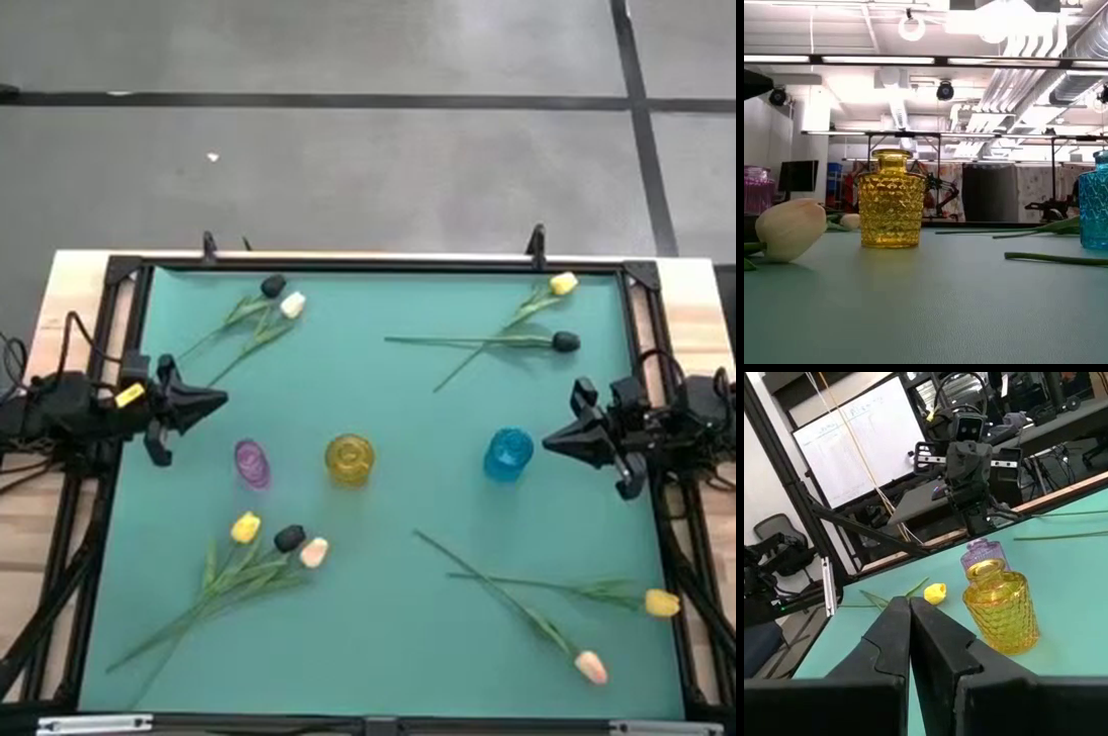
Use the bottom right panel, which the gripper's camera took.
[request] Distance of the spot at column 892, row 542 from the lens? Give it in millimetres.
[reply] Depth: 791 millimetres.
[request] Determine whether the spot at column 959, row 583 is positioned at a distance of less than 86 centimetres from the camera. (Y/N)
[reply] Y
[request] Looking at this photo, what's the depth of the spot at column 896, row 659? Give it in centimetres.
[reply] Depth: 6.5 centimetres.
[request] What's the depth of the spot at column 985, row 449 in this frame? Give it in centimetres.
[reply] About 57.4 centimetres.
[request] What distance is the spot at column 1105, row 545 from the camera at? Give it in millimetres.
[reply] That's 534 millimetres.
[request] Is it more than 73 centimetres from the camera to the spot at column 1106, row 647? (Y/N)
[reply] N
